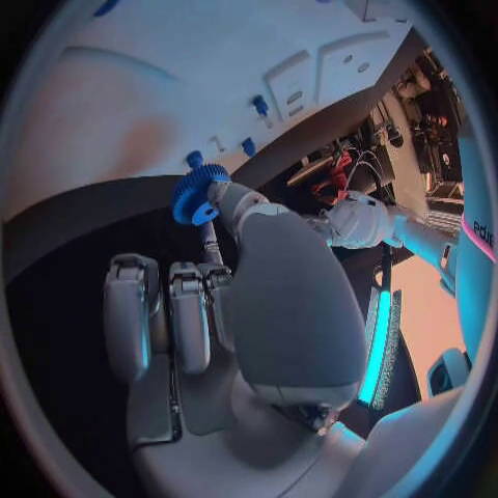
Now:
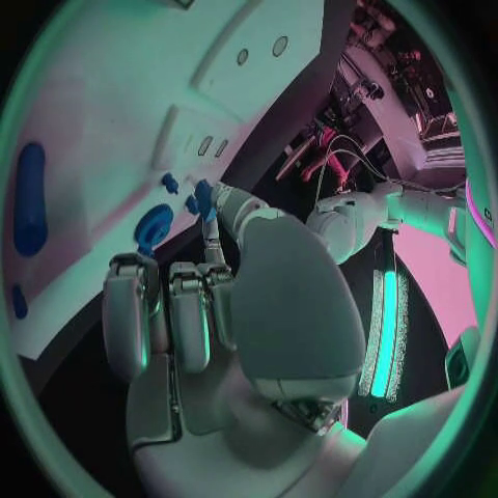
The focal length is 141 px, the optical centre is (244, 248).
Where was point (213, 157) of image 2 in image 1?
[287, 113]
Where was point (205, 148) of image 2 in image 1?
[291, 101]
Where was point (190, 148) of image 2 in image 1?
[289, 91]
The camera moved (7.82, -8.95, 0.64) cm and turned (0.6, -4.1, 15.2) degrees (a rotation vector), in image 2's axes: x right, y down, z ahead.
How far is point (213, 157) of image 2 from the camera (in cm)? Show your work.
In image 1: (287, 113)
Lens distortion: too large to triangulate
Estimated depth ~ 17.6 cm
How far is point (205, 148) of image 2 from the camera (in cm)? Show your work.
In image 1: (291, 101)
Lens distortion: too large to triangulate
Estimated depth ~ 14.7 cm
